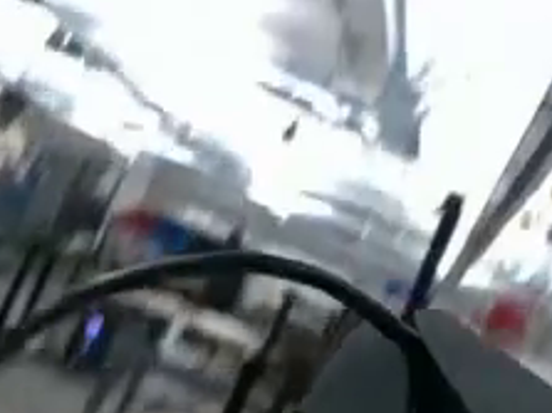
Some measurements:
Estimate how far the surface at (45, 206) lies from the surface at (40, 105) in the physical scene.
About 0.7 m.

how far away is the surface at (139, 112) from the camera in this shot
About 5.7 m.

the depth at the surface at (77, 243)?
About 5.7 m.

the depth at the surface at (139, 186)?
About 5.7 m.

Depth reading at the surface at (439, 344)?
About 0.1 m.

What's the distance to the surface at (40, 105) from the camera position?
About 5.8 m.

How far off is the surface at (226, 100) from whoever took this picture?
About 5.6 m.

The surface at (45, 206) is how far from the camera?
About 5.8 m.

